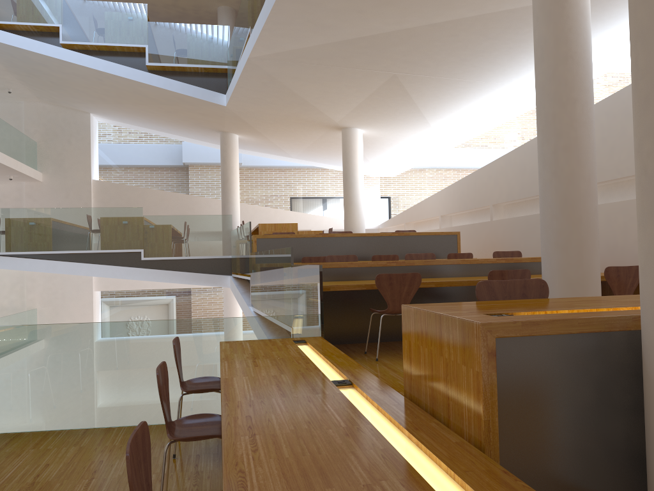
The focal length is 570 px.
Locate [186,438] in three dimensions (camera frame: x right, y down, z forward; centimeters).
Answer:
(-63, 87, 255)

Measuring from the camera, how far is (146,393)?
4179mm

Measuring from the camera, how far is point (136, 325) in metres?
4.18

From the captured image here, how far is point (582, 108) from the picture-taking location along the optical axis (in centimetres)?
432

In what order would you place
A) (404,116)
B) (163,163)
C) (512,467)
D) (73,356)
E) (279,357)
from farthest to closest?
(163,163) → (404,116) → (73,356) → (279,357) → (512,467)

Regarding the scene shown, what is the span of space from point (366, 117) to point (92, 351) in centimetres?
750

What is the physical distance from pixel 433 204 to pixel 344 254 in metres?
4.02

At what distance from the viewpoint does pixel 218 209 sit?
590 inches

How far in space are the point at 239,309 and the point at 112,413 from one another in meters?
9.07

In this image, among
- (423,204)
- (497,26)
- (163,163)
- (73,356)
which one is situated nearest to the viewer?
(73,356)

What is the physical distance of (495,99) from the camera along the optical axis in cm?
885

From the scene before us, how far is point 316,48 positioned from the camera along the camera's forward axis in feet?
23.4

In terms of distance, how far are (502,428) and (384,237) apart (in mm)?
6834

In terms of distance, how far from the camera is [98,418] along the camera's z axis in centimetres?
414

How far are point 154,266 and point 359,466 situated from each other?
31.5ft

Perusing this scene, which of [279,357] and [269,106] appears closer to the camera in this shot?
[279,357]

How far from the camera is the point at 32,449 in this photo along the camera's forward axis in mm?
3703

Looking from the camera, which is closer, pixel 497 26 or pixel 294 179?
pixel 497 26

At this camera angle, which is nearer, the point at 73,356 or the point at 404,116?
the point at 73,356

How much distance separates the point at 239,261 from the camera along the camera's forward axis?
372 inches

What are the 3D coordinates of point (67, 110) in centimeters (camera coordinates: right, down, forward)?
(-652, -339, 1423)

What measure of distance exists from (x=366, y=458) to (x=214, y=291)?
13.9m

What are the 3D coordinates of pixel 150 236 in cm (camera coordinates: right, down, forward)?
(-322, -17, 1034)
